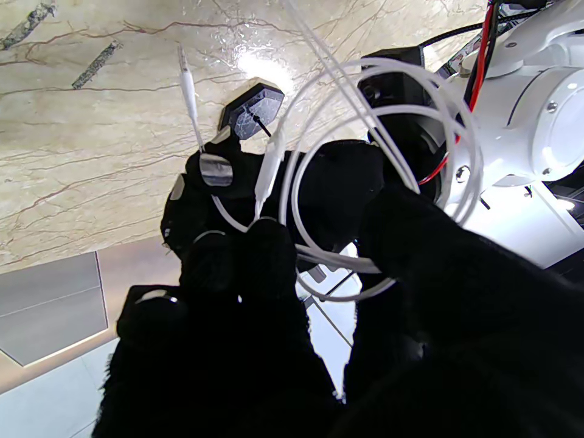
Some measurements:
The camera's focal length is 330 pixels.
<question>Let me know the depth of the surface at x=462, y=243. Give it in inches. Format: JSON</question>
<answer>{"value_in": 2.7}</answer>
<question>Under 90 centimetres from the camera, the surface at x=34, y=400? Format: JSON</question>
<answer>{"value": true}</answer>
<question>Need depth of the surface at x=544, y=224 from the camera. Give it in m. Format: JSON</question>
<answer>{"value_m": 3.783}</answer>
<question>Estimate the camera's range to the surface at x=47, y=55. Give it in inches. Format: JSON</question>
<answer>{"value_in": 8.7}</answer>
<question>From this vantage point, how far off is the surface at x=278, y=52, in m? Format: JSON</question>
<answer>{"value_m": 0.381}</answer>
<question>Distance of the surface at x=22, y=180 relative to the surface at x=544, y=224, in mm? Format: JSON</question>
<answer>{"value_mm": 4661}</answer>
